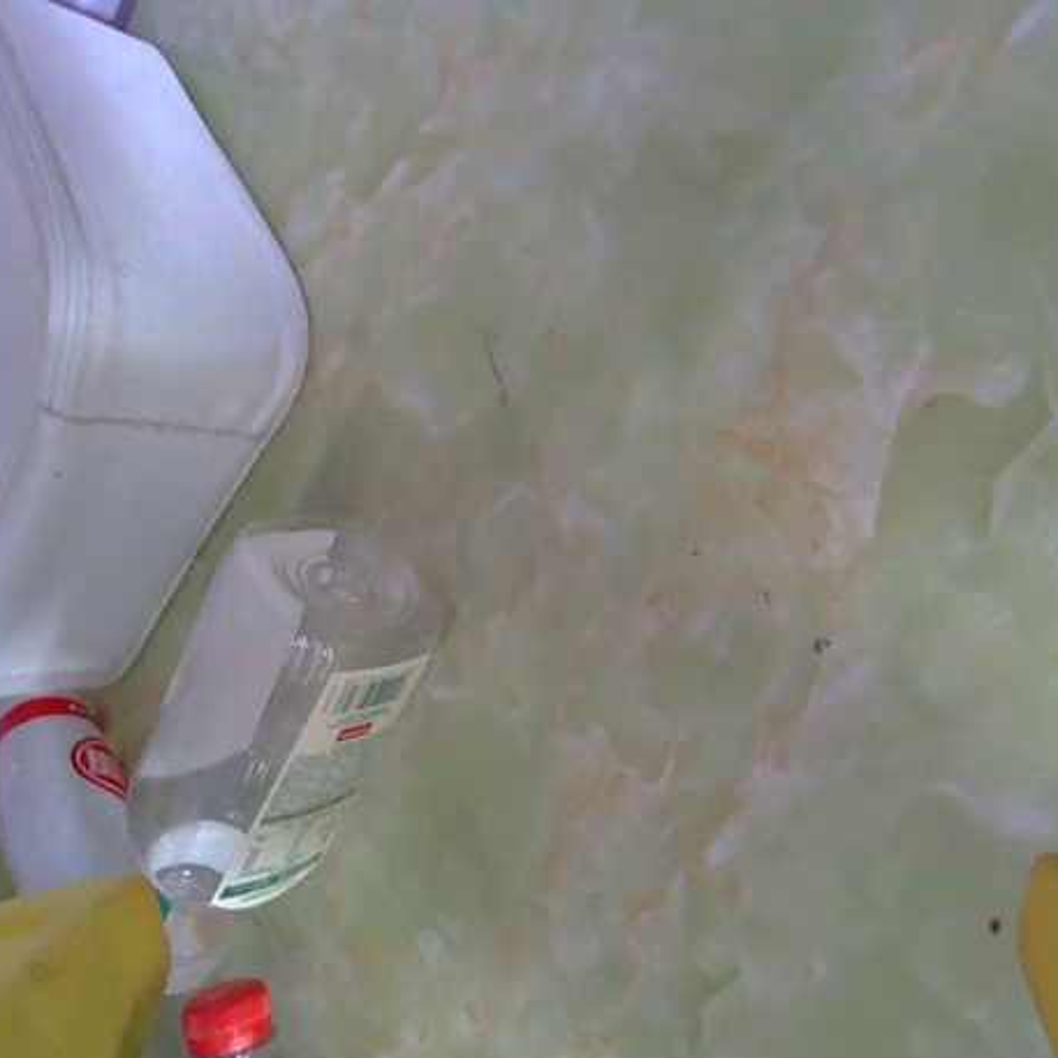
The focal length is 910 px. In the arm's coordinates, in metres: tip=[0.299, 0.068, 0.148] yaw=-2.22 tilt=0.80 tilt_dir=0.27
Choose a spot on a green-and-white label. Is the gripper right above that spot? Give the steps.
Green-and-white label: pixel (320, 783)
Spot straight below the gripper: (981, 722)
Offset right in the picture ≈ -0.185 m
Offset up in the picture ≈ -0.029 m
Picture right, in the arm's axes = (cos(yaw), sin(yaw)) = (cos(-2.22), sin(-2.22)) = (-0.605, -0.797)
Picture up, in the arm's axes = (-sin(yaw), cos(yaw)) = (0.797, -0.605)
Move = offset right · picture right + offset up · picture up = -0.185 · (-0.605, -0.797) + (-0.029) · (0.797, -0.605) = (0.089, 0.165) m
Target = tip + move = (0.299, 0.068) + (0.089, 0.165) = (0.388, 0.233) m
Distance to move = √(0.089² + 0.165²) = 0.187 m
Lined up (within 0.02 m)? 0.187 ≥ 0.02, so no
